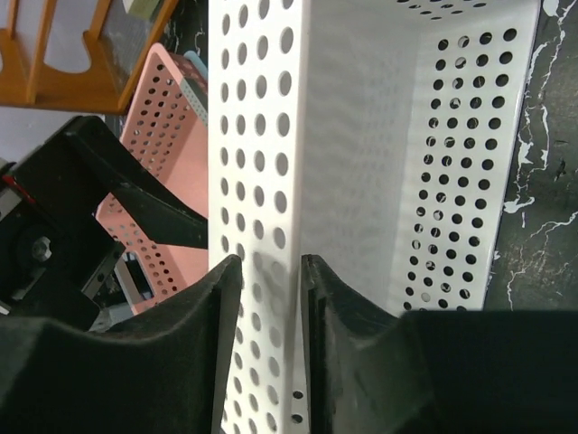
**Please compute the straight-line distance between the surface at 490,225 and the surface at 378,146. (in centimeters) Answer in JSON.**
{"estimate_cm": 10.5}

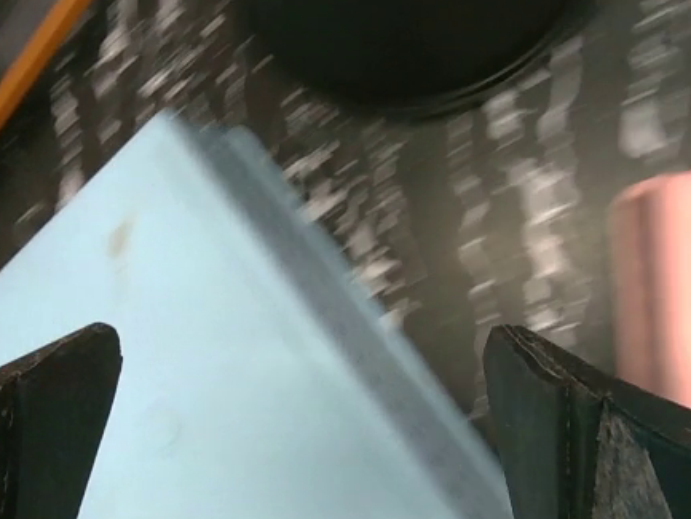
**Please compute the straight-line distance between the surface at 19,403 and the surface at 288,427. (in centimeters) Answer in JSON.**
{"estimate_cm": 19.5}

